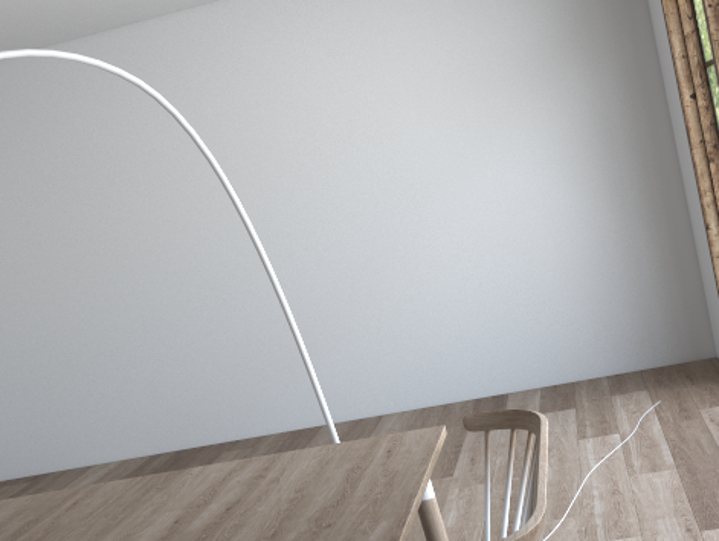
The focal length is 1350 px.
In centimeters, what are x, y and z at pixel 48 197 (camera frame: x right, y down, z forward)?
(-211, -50, 900)

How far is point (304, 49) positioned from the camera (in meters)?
8.68

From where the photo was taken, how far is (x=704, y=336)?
8.50 m

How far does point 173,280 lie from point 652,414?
3.32 m

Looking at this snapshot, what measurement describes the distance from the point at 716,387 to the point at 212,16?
3.85 m

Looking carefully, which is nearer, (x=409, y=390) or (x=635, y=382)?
(x=635, y=382)

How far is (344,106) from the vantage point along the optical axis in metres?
8.67

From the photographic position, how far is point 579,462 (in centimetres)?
645

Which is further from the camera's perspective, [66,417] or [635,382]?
[66,417]

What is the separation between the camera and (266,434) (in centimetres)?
894

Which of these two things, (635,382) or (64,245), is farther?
(64,245)

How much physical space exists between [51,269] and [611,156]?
372cm

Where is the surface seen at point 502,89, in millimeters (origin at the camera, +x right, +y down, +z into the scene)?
(867, -1114, 8532)

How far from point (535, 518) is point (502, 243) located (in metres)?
6.14

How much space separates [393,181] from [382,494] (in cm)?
557

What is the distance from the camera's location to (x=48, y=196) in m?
9.00

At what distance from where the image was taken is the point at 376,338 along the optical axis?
8777 mm

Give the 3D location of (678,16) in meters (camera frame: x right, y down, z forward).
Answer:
(1.66, -1.34, 7.44)

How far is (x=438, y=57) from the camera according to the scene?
857 centimetres

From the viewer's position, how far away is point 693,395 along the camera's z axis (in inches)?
295

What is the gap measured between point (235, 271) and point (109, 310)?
0.93 metres
